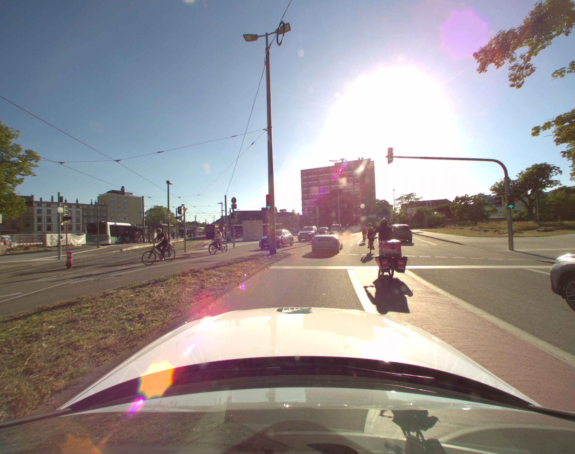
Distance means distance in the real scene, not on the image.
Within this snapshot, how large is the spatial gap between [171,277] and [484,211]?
96.1m

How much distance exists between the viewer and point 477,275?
6.50m

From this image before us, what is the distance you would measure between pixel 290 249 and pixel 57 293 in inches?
443

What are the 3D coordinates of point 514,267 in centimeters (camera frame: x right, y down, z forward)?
(787, 146, 759)

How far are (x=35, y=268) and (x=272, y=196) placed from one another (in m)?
12.8

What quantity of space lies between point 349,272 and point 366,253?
5.46 metres

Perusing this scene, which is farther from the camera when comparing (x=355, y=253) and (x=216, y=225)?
(x=216, y=225)

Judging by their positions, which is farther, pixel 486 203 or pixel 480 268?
pixel 486 203

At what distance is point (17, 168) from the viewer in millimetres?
37368

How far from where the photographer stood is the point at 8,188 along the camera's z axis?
103 feet

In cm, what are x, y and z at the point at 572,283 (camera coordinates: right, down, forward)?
(486, 99, 372)

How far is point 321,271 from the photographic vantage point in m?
7.55

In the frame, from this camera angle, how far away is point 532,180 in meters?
37.5

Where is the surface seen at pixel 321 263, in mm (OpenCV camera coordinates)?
(1303, 1600, 9174)

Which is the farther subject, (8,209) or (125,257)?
(8,209)

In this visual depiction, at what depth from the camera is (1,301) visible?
5413mm

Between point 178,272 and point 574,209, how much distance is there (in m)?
113

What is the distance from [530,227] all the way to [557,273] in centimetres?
3786

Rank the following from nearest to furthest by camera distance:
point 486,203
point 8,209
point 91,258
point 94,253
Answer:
1. point 91,258
2. point 94,253
3. point 8,209
4. point 486,203

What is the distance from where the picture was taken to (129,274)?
810cm

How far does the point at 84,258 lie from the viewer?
1556 cm

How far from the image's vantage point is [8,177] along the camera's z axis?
33.3 meters

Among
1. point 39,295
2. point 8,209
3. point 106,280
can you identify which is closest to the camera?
point 39,295
